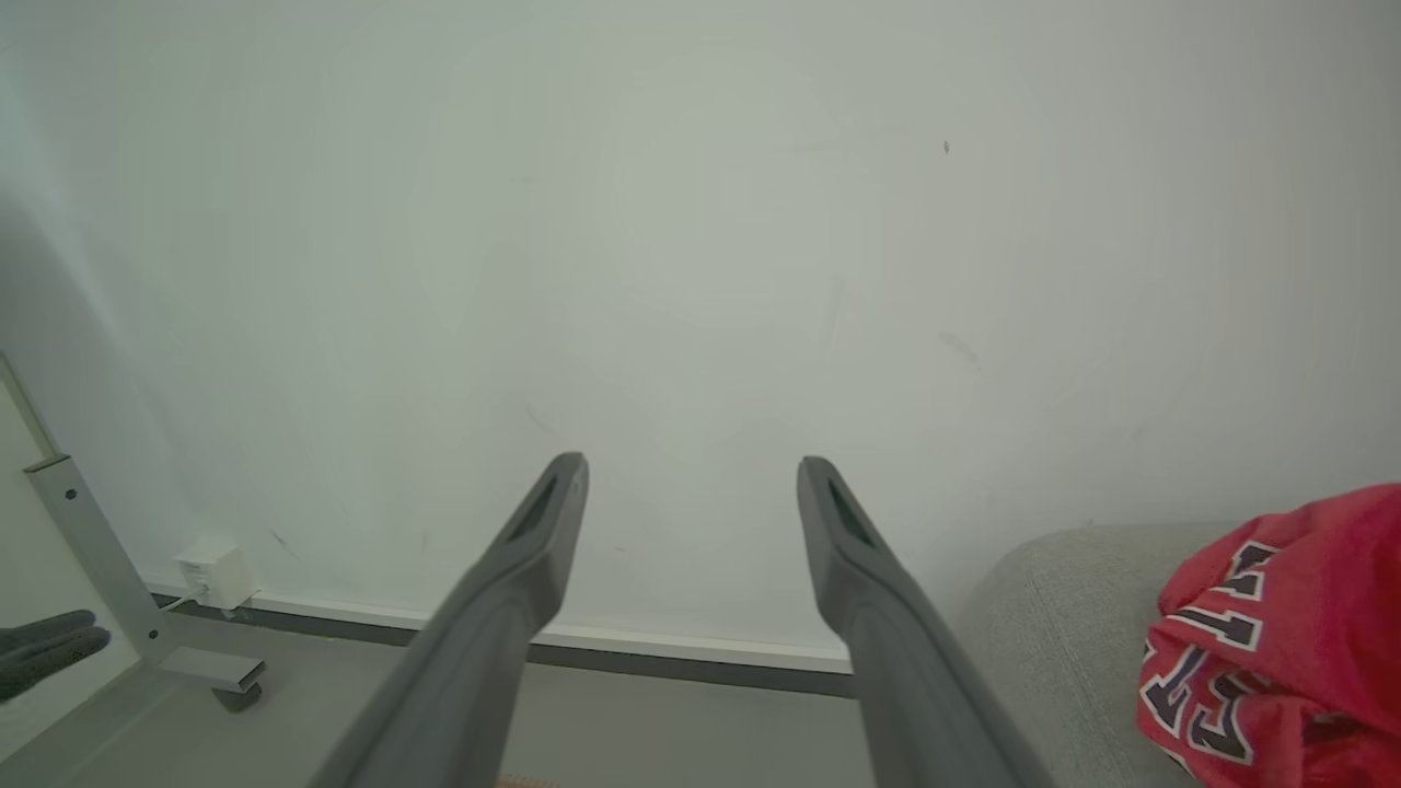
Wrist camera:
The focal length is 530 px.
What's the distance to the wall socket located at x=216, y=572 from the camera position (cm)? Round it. approximately 78 centimeters
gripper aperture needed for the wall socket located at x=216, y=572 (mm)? approximately 98 millimeters
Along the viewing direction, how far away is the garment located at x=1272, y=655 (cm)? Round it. approximately 18 centimeters
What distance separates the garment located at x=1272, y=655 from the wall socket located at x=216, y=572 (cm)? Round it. approximately 112 centimeters
